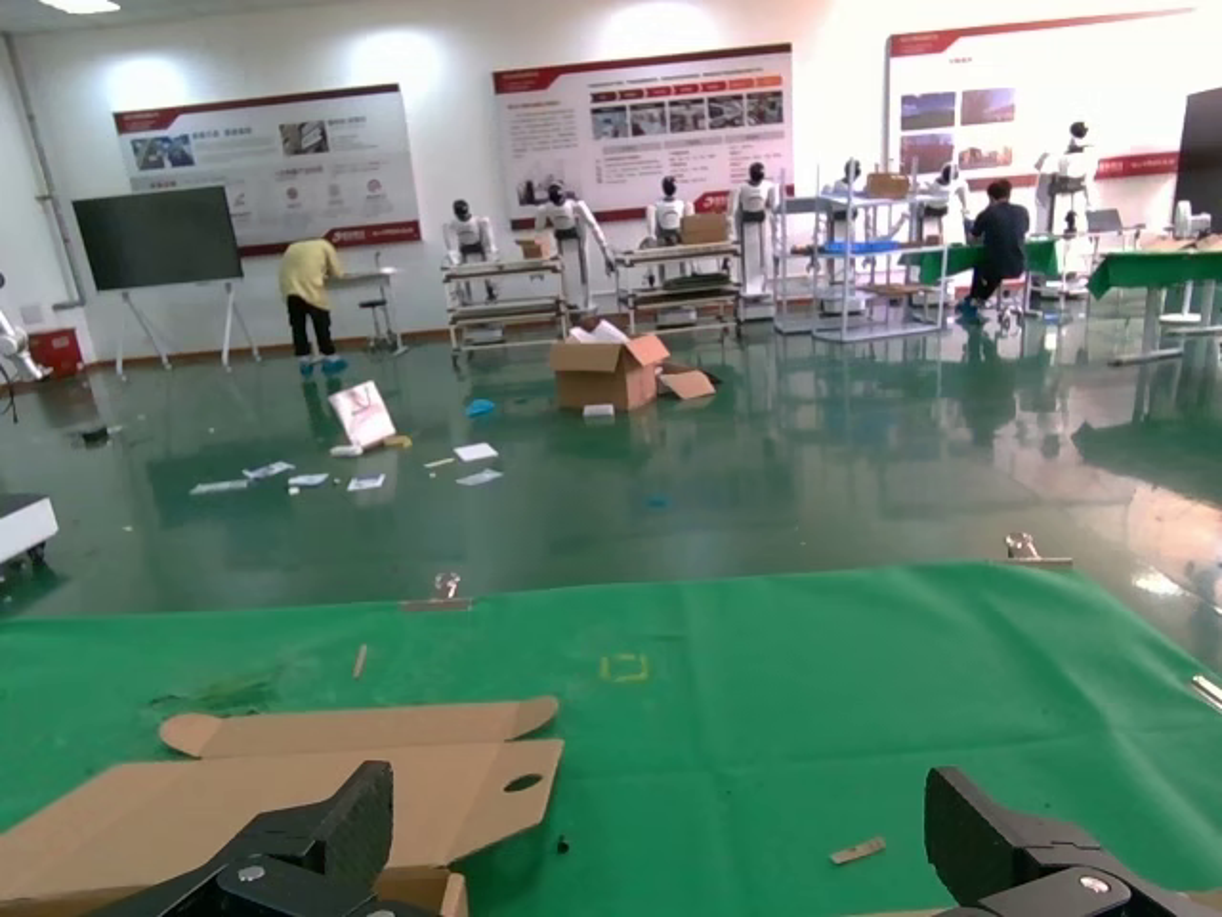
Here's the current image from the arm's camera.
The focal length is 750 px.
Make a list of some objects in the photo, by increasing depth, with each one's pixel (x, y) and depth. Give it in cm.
- brown cardboard box: [463, 784], 47.3 cm
- white paper bag: [363, 413], 417.5 cm
- brown cardboard box: [619, 375], 448.9 cm
- brown cardboard box: [886, 186], 584.2 cm
- wall poster: [990, 102], 591.3 cm
- white humanoid robot: [1066, 190], 603.2 cm
- black television screen: [168, 237], 605.1 cm
- wall poster: [337, 165], 607.5 cm
- white humanoid robot: [946, 220], 611.6 cm
- red box: [60, 352], 624.3 cm
- wall poster: [610, 132], 625.0 cm
- white humanoid robot: [468, 237], 641.9 cm
- white humanoid robot: [569, 220], 644.9 cm
- white humanoid robot: [753, 207], 644.9 cm
- white humanoid robot: [665, 216], 646.7 cm
- brown cardboard box: [541, 247], 647.8 cm
- brown cardboard box: [695, 228], 650.8 cm

